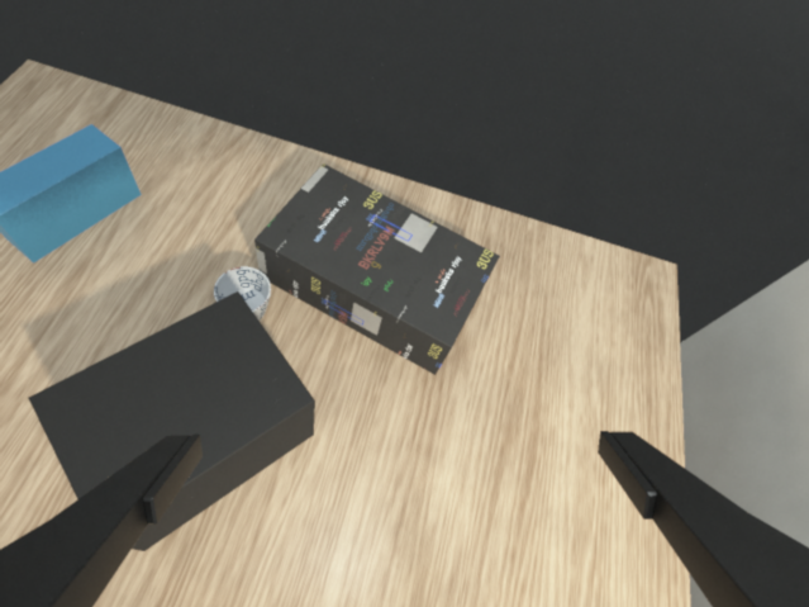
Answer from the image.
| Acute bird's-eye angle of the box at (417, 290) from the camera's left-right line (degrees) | 28 |
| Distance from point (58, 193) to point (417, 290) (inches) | 11.9 |
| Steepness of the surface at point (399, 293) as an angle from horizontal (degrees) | 0 |
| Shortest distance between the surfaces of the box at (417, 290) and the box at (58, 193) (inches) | 5.8 |
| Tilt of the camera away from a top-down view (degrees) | 31 |
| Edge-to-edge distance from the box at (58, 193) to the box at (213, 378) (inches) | 6.5 |
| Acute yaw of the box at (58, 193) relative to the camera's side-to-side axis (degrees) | 53 |
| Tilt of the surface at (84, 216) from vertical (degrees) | 0 |
